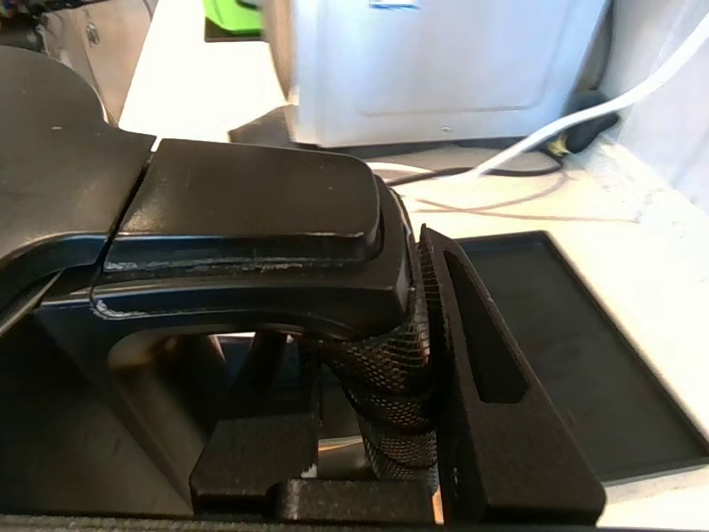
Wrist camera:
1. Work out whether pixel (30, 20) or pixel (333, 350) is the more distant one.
pixel (30, 20)
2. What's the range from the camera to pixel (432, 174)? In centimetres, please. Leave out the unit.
58.0
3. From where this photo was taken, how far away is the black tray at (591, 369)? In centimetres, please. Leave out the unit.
38.7
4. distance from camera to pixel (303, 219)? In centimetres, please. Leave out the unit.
8.5
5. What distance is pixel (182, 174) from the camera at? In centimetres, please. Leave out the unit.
9.1
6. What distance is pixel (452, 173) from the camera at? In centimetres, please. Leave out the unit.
58.4
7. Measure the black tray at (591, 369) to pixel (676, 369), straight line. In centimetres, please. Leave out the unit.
7.6
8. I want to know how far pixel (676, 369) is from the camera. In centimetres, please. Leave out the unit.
39.9
